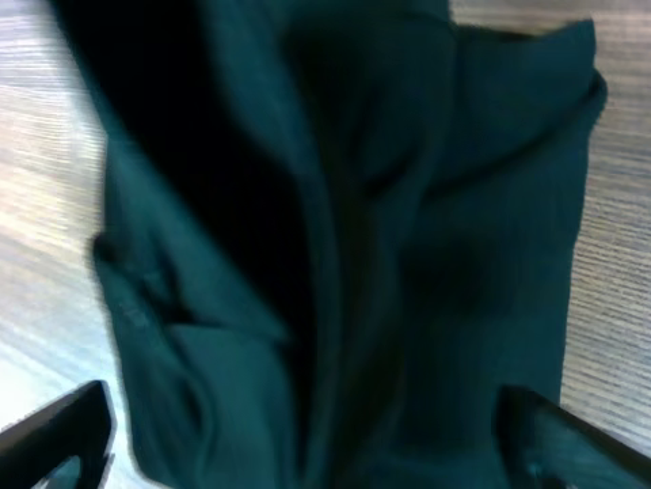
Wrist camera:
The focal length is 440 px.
Who is nearer to the camera, the spot at (449, 432) or the spot at (94, 302)?
the spot at (449, 432)
Who is nearer to the camera, the spot at (60, 128) or the spot at (518, 351)?
the spot at (518, 351)
Who is nearer to the camera, the spot at (103, 439) or the spot at (450, 254)?
the spot at (103, 439)
If I'm looking through this camera, how far away is the spot at (441, 333)?
6.1 inches
Tell me how far it is between the spot at (94, 302) and the spot at (518, 351).
9.1 inches
How far apart, point to point, are the spot at (449, 432) and the spot at (60, 128)?
10.3 inches
